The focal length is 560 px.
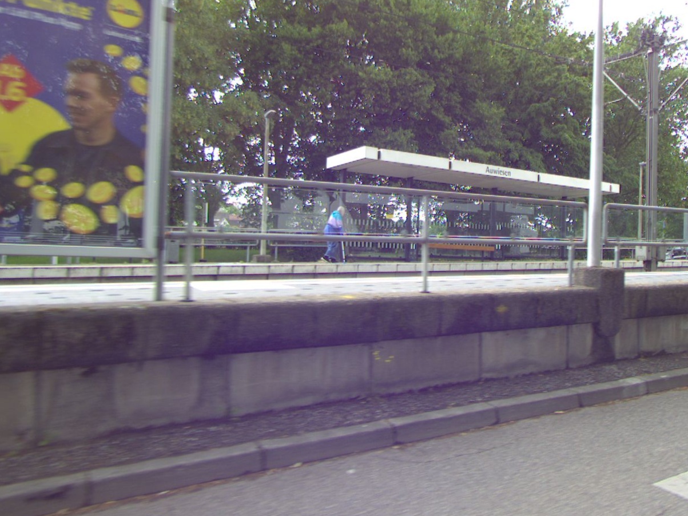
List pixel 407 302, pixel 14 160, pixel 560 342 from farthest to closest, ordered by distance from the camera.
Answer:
pixel 560 342, pixel 407 302, pixel 14 160

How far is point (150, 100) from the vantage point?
3.93m

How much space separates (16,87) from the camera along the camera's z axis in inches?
142

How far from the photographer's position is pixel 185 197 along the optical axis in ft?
13.7

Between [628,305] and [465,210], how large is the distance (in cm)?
2993

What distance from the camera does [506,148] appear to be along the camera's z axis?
100ft

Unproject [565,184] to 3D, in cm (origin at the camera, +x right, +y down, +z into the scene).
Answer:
(776, -245, 1915)

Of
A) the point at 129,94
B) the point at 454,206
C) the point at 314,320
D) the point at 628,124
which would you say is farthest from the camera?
the point at 628,124

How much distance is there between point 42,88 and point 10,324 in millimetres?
1427

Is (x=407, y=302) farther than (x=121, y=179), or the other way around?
(x=407, y=302)

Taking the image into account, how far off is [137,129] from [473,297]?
309cm

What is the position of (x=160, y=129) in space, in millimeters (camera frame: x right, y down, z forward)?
(-1312, -891, 4137)

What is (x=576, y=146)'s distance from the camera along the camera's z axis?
3202 centimetres

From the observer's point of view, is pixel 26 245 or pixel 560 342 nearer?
pixel 26 245

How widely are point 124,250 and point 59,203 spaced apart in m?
0.48

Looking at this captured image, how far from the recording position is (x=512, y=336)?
17.8ft

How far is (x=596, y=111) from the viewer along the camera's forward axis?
6.13 metres

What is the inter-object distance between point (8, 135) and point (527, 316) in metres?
4.46

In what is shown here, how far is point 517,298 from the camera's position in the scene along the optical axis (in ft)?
17.6

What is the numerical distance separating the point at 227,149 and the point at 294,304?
2388cm

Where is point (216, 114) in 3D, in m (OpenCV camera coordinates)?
(-5.48, -5.98, 24.64)

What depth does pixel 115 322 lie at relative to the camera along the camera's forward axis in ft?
12.1

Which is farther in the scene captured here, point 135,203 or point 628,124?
point 628,124
